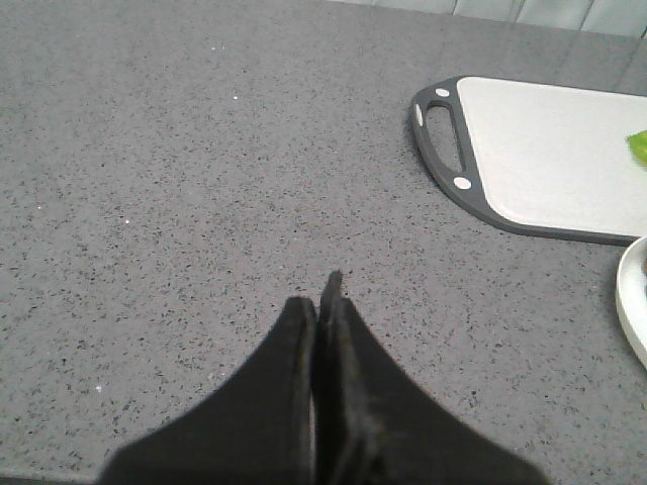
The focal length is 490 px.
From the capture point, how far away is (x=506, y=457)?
0.201 feet

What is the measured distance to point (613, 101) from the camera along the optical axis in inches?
21.94

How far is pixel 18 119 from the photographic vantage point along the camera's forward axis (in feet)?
1.46

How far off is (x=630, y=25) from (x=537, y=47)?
0.17 meters

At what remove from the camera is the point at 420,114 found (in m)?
0.47

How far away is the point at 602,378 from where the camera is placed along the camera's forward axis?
0.32 meters

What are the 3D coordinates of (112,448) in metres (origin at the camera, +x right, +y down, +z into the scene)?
(-0.110, 0.119, 0.260)

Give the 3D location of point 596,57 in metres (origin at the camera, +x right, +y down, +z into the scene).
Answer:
(0.356, -0.213, 0.653)

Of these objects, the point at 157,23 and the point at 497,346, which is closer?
the point at 497,346

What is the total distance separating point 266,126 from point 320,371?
15.21 inches

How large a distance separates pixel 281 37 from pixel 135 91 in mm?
200

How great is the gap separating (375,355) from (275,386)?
2.2 cm

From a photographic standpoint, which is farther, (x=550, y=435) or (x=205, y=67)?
(x=205, y=67)

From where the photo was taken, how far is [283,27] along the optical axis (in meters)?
0.62

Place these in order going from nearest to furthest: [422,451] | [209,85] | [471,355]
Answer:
[422,451], [471,355], [209,85]

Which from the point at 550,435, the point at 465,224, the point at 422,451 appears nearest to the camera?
the point at 422,451

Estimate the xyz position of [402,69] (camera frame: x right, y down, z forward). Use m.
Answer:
(0.092, -0.176, 0.581)

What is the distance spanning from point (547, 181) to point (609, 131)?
0.13 m

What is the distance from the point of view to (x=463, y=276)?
36.5 centimetres

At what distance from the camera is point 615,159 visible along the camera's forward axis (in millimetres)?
478

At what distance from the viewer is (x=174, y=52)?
55.5 cm

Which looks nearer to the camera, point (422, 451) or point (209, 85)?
point (422, 451)

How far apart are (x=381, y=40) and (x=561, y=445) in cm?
49.7
